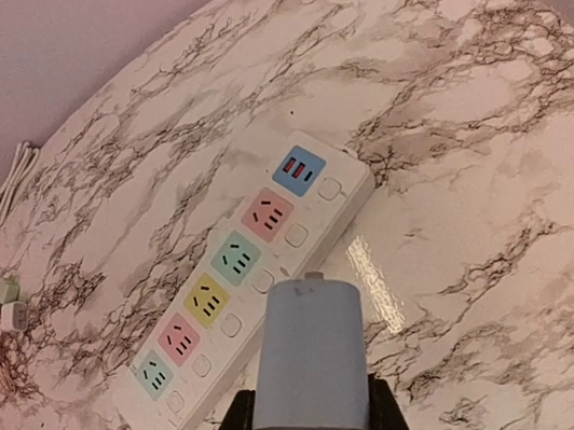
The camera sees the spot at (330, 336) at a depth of 8.8 cm.
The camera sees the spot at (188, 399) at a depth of 26.3 cm.
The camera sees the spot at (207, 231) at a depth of 34.4 cm.
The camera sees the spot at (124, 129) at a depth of 45.3 cm.
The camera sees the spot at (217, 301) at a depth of 28.0 cm.
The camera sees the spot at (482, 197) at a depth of 25.3 cm.
